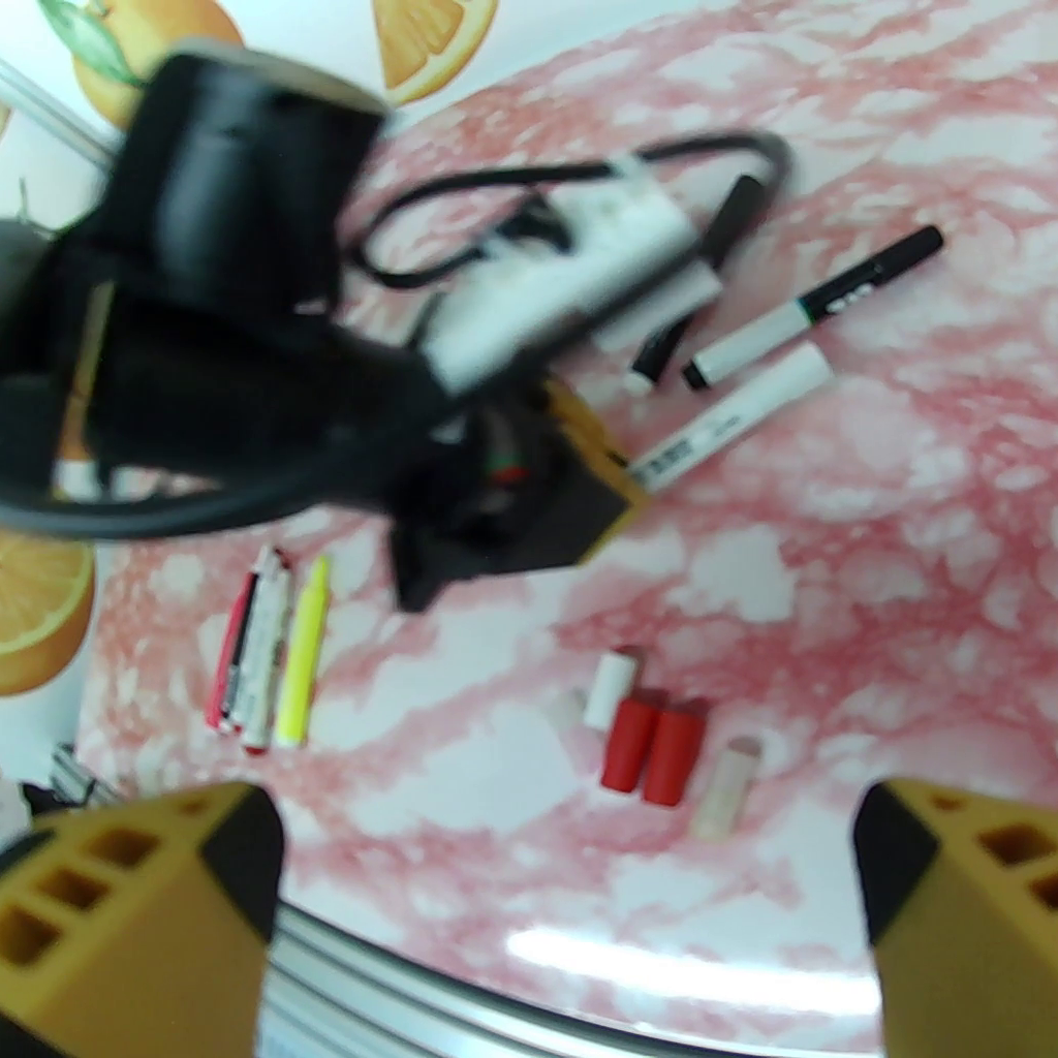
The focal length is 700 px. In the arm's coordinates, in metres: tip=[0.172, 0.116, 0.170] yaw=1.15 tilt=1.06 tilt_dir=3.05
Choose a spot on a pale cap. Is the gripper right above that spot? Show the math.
Pale cap: pixel (728, 791)
Going straight down, the gripper lands at: (814, 822)
Error right in the image ≈ -0.032 m
Error up in the image ≈ 0.016 m
Image right, in the arm's axes = (cos(yaw), sin(yaw)) = (cos(1.15), sin(1.15)) = (0.408, 0.913)
Image up, in the arm's axes = (-sin(yaw), cos(yaw)) = (-0.913, 0.408)
Move = error right * image right + error up * image up = -0.032 * (0.408, 0.913) + 0.016 * (-0.913, 0.408) = (-0.028, -0.023) m
Target = tip + move = (0.172, 0.116) + (-0.028, -0.023) = (0.144, 0.093) m
Length of the move = sqrt((-0.028)^2 + (-0.023)^2) = 0.036 m
Lined up (within 0.02 m)? 0.036 >= 0.02, so no
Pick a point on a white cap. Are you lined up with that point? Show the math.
White cap: pixel (611, 688)
Going straight down, the gripper lands at: (814, 822)
Error right in the image ≈ -0.076 m
Error up in the image ≈ 0.062 m
Image right, in the arm's axes = (cos(yaw), sin(yaw)) = (cos(1.15), sin(1.15)) = (0.408, 0.913)
Image up, in the arm's axes = (-sin(yaw), cos(yaw)) = (-0.913, 0.408)
Move = error right * image right + error up * image up = -0.076 * (0.408, 0.913) + 0.062 * (-0.913, 0.408) = (-0.088, -0.044) m
Target = tip + move = (0.172, 0.116) + (-0.088, -0.044) = (0.084, 0.072) m
Length of the move = sqrt((-0.088)^2 + (-0.044)^2) = 0.098 m
Lined up (within 0.02 m)? 0.098 >= 0.02, so no
